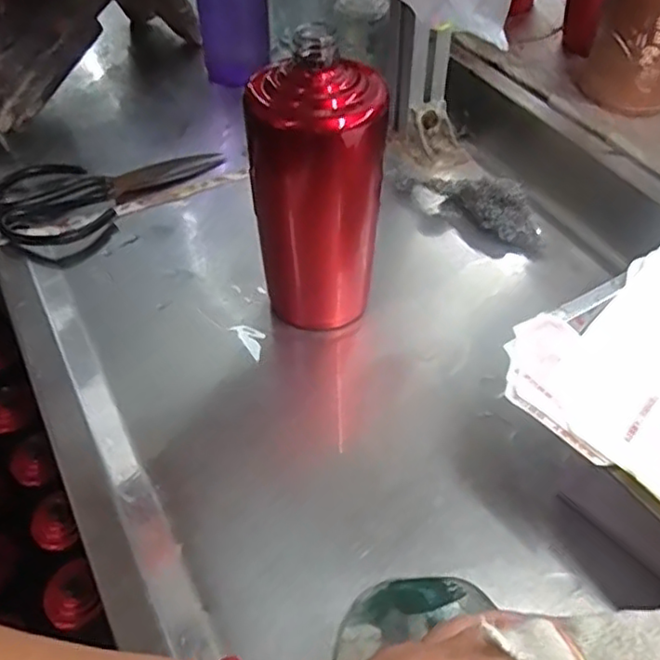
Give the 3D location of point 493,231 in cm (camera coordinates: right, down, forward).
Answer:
(13.5, -8.2, 54.6)

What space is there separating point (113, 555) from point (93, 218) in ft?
1.002

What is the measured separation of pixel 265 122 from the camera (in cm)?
37.4

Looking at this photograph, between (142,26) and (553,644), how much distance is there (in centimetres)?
80.6

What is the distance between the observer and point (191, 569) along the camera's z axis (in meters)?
0.356

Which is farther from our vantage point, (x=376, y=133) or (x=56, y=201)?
(x=56, y=201)

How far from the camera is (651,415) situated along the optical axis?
0.356 m

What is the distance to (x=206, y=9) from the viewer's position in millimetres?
689

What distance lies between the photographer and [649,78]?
593mm

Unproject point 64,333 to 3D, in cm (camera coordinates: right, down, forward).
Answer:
(-18.9, 0.2, 46.8)

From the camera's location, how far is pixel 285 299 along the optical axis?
0.478 meters

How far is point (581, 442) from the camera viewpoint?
323mm

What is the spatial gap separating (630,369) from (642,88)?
345 millimetres

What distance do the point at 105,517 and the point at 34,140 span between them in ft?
1.388

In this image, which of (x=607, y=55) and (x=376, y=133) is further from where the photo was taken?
(x=607, y=55)

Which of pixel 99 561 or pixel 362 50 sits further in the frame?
pixel 362 50

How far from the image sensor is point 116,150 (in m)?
0.652

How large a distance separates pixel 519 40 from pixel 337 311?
43.9cm

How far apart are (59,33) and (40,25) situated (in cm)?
2.7

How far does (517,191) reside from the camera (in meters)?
0.547

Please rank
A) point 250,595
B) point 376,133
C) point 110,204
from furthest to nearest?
point 110,204, point 376,133, point 250,595

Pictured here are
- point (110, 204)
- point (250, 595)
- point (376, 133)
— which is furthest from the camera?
point (110, 204)

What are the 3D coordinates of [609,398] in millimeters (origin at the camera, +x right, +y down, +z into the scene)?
(153, 37, 360)
